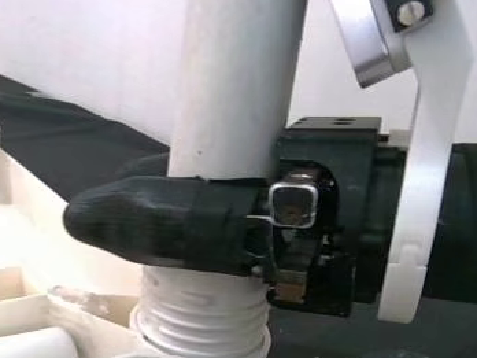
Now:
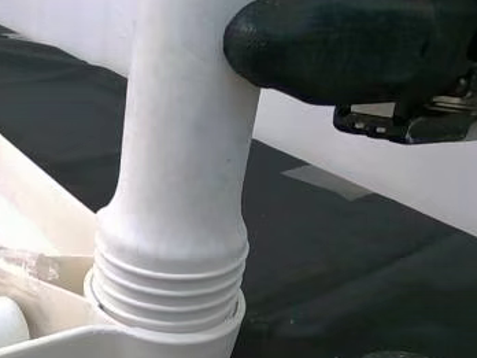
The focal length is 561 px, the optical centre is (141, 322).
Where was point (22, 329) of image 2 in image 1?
[73, 356]
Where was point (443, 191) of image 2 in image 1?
hidden
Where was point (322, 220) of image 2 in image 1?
hidden
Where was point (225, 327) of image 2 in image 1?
out of view
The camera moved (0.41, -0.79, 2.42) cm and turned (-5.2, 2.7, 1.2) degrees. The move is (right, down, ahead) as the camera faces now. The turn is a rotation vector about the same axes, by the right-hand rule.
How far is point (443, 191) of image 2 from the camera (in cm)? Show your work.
In image 1: hidden, so can't triangulate
Depth by eye ≈ 41.5 cm
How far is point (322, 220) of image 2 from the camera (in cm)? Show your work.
In image 1: hidden, so can't triangulate
Depth by eye ≈ 35.9 cm
